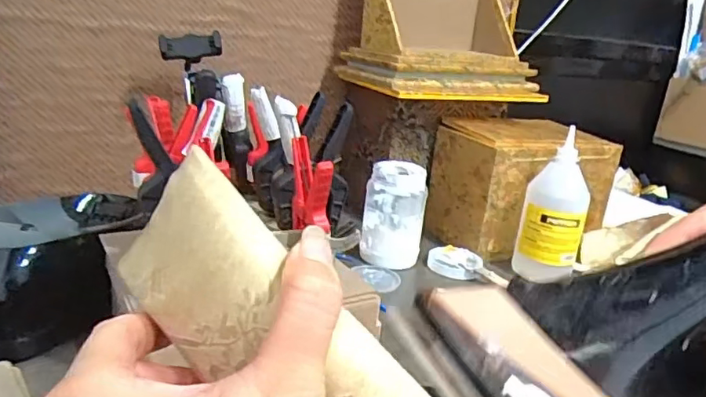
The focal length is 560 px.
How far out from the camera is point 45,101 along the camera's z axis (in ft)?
2.38

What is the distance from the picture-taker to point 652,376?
204 mm

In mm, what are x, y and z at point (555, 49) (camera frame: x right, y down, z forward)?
(450, -330, 1249)

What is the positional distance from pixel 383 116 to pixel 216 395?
2.238ft

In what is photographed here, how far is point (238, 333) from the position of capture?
0.635ft

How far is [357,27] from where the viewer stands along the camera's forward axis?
0.88 meters

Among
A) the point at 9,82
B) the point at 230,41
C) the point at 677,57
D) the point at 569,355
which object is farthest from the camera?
the point at 677,57

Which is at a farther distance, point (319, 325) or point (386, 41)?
point (386, 41)

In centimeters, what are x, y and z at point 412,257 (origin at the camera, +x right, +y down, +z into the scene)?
(7.7, 7.7, 72.8)

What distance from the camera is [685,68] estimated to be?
1365 millimetres

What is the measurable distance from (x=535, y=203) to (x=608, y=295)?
515 millimetres

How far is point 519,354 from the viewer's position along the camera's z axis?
0.20m

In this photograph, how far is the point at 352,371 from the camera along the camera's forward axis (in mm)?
185

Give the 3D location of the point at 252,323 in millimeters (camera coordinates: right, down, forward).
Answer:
(-34, 42, 191)

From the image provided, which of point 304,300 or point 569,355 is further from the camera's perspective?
point 569,355

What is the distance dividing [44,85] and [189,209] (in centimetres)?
63.7

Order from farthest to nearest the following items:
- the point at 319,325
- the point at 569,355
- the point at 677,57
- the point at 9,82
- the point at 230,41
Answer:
the point at 677,57, the point at 230,41, the point at 9,82, the point at 569,355, the point at 319,325

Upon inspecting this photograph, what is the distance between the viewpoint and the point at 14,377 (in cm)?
33.0

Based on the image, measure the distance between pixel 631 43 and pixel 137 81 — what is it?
3.665ft

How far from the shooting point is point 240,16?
31.71 inches

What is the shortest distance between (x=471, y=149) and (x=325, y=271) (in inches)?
24.17

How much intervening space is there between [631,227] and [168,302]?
867 mm

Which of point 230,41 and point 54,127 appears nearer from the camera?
point 54,127
